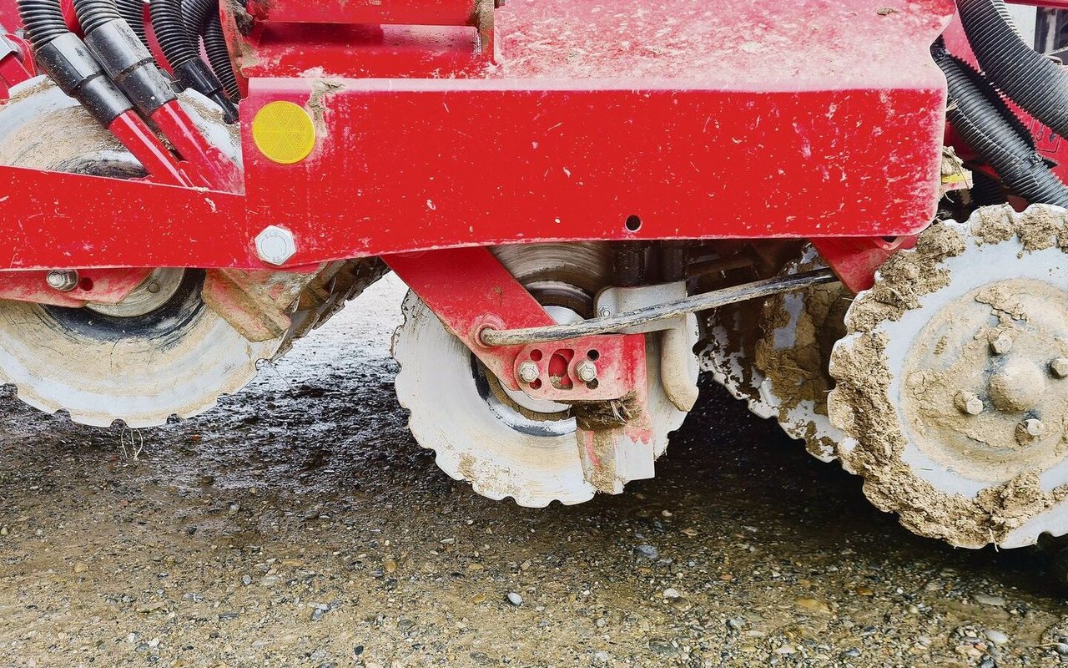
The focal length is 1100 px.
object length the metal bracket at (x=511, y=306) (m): 0.36
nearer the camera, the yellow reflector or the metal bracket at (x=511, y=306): yellow reflector
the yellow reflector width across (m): 0.07
